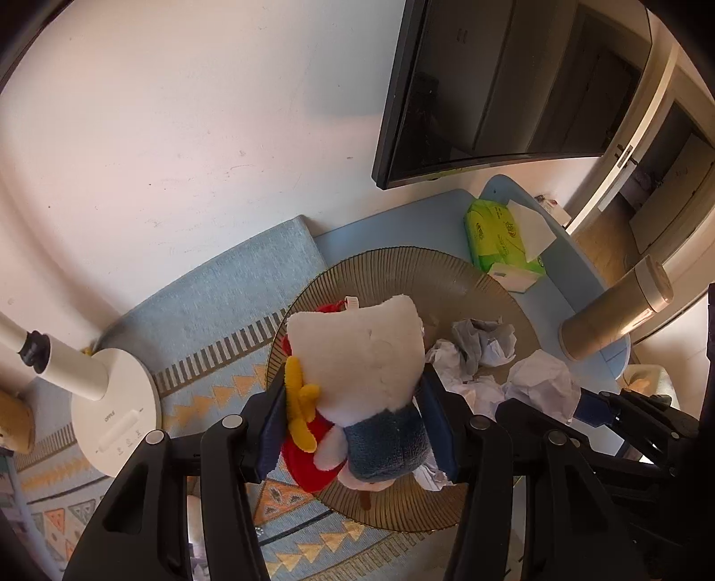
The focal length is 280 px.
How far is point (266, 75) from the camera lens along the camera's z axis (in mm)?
156

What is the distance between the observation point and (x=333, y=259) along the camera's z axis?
13.87 inches

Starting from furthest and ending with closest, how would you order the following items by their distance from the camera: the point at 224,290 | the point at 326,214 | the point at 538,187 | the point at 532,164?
the point at 538,187 > the point at 532,164 > the point at 326,214 > the point at 224,290

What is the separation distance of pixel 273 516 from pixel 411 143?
1.142 feet

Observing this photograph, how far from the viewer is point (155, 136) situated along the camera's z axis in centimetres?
14.3

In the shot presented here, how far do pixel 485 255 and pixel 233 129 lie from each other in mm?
331

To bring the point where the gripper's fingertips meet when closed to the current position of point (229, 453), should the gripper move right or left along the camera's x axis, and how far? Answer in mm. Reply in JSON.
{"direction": "left", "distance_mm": 34}

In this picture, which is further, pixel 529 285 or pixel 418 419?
pixel 529 285

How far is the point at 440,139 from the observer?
0.180 m

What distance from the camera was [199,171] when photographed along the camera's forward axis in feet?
0.645

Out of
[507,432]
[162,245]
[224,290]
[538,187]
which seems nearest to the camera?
[507,432]

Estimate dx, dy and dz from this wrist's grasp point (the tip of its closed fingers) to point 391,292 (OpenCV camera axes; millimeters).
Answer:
(39, -40, 164)

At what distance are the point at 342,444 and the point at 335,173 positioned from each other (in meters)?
0.282

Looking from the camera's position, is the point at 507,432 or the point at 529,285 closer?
the point at 507,432

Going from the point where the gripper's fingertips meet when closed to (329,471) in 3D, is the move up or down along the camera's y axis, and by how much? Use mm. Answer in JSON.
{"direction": "down", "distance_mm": 42}

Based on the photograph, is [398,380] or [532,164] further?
[532,164]

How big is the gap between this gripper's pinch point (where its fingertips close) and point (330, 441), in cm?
3.9

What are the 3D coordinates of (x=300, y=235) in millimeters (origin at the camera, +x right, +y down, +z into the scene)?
(-67, -76, 325)

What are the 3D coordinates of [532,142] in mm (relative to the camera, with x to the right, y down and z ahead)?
(226, -198, 254)

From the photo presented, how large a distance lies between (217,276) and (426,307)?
0.247 metres

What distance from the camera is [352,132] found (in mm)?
256

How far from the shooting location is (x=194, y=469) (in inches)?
2.42

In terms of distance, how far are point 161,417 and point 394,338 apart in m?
0.281

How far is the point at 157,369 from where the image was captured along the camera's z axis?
9.91 inches

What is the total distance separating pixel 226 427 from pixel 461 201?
50.3cm

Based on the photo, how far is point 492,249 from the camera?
331mm

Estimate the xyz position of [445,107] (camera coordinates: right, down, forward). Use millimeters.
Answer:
(65, -136, 154)
